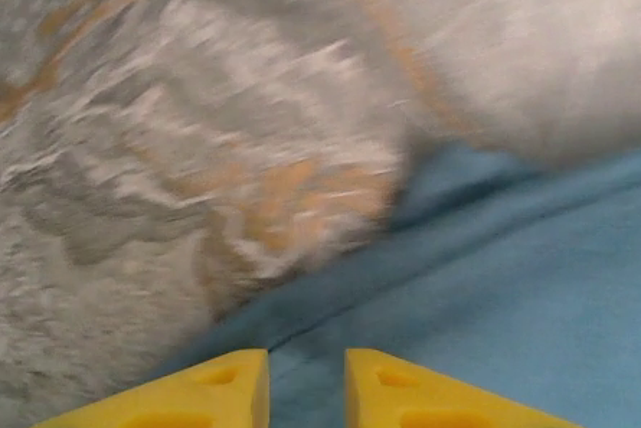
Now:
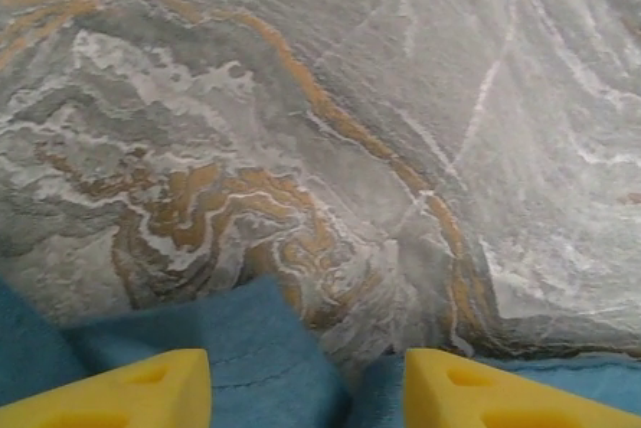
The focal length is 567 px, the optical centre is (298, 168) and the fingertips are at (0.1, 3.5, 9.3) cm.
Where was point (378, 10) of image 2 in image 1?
out of view
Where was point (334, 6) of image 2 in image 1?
out of view
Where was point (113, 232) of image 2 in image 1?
[198, 236]
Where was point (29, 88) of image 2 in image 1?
[111, 65]
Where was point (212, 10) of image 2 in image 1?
out of view
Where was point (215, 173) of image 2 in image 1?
[310, 170]
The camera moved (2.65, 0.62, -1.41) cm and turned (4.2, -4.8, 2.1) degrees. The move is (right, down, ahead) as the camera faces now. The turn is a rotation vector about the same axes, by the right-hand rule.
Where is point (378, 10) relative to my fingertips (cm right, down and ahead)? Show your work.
Same point in image 1: out of view, so can't triangulate
Depth by eye ≈ 11.9 cm
Right of the camera = (x - centre x) · depth / focal length = (378 - 298) · 11.9 / 567 = 1.7 cm
Down from the camera = (y - centre y) · depth / focal length = (10 - 168) · 11.9 / 567 = -3.3 cm
Offset = (right, down, depth) - fingertips = (1.7, -3.3, 11.9) - (0.1, 3.5, 9.3) = (1.6, -6.8, 2.6) cm
Is that point where the fingertips would close? no
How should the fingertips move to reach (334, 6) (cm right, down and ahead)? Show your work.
Same point in image 1: out of view, so can't triangulate
Depth by eye ≈ 11.6 cm
Right of the camera = (x - centre x) · depth / focal length = (334 - 298) · 11.6 / 567 = 0.7 cm
Down from the camera = (y - centre y) · depth / focal length = (6 - 168) · 11.6 / 567 = -3.3 cm
Offset = (right, down, depth) - fingertips = (0.7, -3.3, 11.6) - (0.1, 3.5, 9.3) = (0.6, -6.8, 2.3) cm
Is that point where the fingertips would close? no
